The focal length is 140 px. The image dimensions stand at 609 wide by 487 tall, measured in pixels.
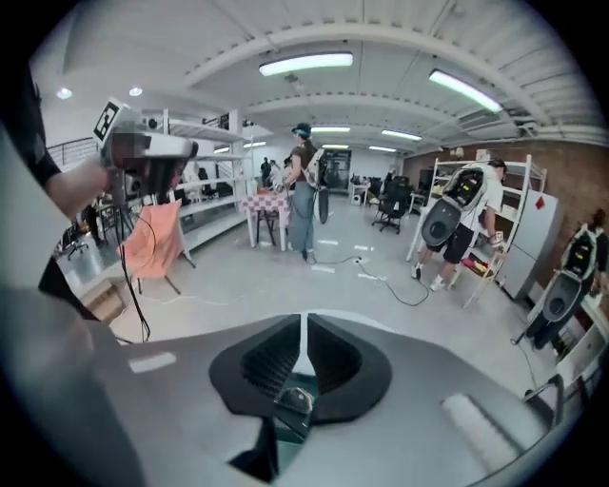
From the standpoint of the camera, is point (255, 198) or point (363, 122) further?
point (363, 122)

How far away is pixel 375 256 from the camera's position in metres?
1.933

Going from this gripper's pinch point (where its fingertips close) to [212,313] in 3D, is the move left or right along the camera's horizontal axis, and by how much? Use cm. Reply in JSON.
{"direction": "left", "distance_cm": 80.3}

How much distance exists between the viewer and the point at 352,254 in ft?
6.516

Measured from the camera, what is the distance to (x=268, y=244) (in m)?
2.246

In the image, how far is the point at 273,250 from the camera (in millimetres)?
2076

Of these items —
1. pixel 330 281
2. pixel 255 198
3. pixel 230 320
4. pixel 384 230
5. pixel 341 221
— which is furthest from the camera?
pixel 341 221

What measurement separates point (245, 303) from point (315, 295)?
0.651 metres

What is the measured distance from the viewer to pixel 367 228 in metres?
2.939

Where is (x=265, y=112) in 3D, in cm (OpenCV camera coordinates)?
(-100.2, -341.3, 288.8)

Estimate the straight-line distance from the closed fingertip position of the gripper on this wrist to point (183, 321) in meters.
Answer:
1.472

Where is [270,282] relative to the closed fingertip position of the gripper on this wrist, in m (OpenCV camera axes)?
(-0.351, 0.360, 1.360)

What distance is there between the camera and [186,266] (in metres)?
1.608

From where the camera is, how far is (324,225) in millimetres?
3068

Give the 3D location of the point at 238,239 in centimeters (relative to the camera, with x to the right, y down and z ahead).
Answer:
(-118.1, -8.5, 242.7)

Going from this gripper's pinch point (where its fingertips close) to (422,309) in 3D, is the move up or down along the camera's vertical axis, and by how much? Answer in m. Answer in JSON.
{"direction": "down", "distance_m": 0.565}

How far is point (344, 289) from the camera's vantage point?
137.0 centimetres

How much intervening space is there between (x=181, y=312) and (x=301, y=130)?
7.435 feet

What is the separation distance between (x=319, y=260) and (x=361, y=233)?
128.8cm

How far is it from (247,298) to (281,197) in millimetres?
1220

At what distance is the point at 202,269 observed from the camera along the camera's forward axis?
62.82 inches

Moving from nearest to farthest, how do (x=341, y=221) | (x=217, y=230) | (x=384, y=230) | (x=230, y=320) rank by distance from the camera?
1. (x=230, y=320)
2. (x=217, y=230)
3. (x=384, y=230)
4. (x=341, y=221)

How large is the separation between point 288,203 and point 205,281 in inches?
54.25

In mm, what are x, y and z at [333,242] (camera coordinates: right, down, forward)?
(479, -32, 2347)

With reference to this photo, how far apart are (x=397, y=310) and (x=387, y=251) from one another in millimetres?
1167

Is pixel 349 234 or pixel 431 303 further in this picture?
pixel 349 234

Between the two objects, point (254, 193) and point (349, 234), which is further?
point (349, 234)
